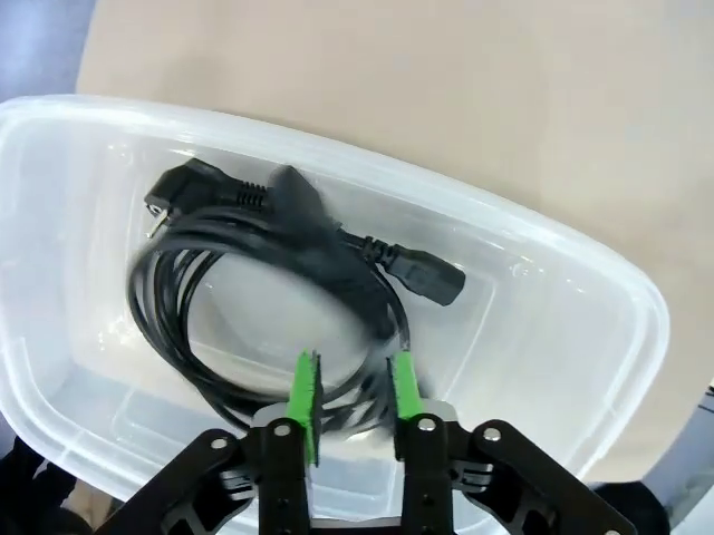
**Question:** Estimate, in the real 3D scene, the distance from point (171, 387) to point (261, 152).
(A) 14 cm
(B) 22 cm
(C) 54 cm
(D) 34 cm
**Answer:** B

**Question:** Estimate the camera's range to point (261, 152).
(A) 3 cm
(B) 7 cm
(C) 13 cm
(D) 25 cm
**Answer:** C

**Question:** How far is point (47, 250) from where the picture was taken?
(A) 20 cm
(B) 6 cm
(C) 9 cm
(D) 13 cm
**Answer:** A

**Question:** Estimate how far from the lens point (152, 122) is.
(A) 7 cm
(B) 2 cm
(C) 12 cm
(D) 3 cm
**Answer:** C

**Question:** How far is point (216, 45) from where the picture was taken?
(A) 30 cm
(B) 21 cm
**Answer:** B

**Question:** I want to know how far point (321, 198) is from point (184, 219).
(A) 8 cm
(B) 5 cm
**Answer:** A

